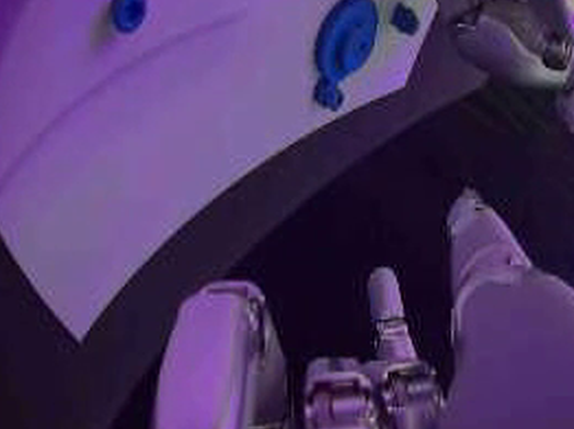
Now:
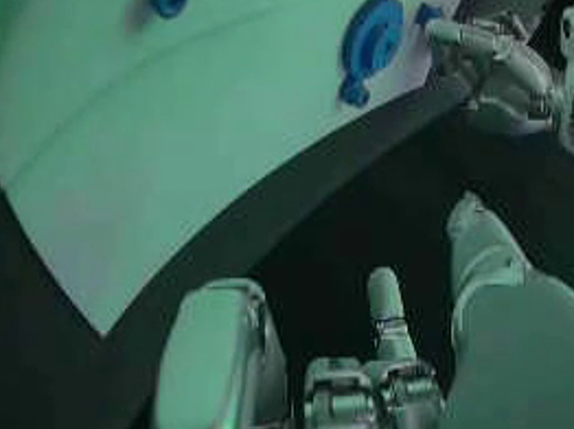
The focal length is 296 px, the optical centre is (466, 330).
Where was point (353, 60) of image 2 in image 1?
[326, 62]
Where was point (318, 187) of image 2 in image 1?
[297, 189]
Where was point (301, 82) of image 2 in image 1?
[272, 85]
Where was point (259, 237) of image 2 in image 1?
[236, 240]
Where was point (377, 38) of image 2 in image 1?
[351, 39]
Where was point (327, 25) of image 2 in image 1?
[297, 27]
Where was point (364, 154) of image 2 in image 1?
[345, 156]
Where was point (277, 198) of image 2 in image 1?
[253, 201]
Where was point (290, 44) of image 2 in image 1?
[259, 48]
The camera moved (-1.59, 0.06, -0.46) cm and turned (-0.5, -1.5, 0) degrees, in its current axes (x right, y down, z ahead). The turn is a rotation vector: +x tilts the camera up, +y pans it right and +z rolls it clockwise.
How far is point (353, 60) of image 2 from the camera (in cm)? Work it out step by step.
In image 1: (326, 62)
Lens distortion: too large to triangulate
Depth by eye ≈ 18.0 cm
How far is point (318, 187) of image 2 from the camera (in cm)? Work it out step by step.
In image 1: (297, 189)
Lens distortion: too large to triangulate
Depth by eye ≈ 29.3 cm
